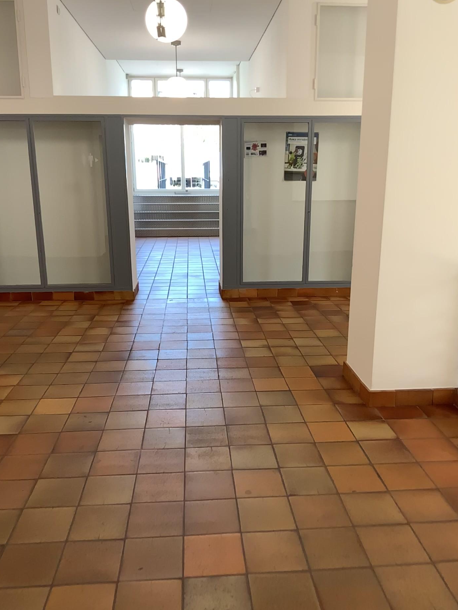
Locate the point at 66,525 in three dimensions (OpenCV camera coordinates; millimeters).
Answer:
(-724, 985, 2359)

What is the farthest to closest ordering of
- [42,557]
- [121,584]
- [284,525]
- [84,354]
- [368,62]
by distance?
1. [84,354]
2. [368,62]
3. [284,525]
4. [42,557]
5. [121,584]

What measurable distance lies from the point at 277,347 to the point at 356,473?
1.98 meters

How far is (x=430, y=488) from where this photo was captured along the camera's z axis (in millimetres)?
2629

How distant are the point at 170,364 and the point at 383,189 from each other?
2115mm

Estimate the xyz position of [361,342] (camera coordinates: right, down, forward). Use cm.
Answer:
(94, 26, 371)

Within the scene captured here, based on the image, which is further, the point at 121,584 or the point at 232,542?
the point at 232,542

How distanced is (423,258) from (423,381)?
0.86 meters

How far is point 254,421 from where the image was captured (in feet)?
10.9

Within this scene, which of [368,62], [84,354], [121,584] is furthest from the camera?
[84,354]

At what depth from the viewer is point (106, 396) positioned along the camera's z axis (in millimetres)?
3654

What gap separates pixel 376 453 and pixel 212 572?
4.11 ft

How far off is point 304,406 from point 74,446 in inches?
58.6

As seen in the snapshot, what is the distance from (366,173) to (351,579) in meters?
2.32

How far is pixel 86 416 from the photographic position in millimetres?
3373

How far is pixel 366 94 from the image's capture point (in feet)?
11.0

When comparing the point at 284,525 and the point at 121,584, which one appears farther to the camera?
the point at 284,525

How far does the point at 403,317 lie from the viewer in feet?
11.3

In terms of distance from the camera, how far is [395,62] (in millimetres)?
3023

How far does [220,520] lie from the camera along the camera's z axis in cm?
240

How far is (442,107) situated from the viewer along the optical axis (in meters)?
3.12

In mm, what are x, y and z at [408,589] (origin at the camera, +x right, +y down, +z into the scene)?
(686, 1089, 2022)
